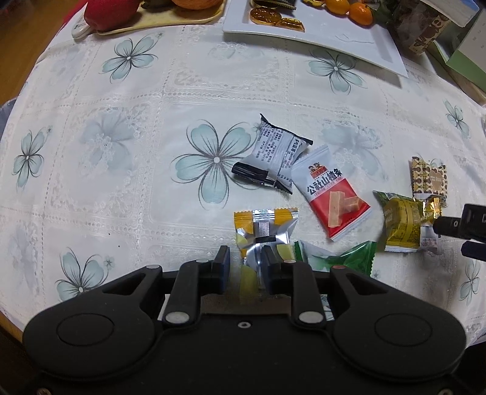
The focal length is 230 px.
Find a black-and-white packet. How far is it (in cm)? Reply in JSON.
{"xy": [273, 151], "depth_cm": 17.4}
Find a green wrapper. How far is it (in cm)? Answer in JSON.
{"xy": [343, 258], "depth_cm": 15.7}
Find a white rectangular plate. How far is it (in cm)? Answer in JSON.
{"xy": [319, 39], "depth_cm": 20.9}
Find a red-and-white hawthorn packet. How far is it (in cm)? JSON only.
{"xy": [330, 197], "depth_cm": 18.4}
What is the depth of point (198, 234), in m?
0.183
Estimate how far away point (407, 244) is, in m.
0.170
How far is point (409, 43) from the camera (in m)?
0.225
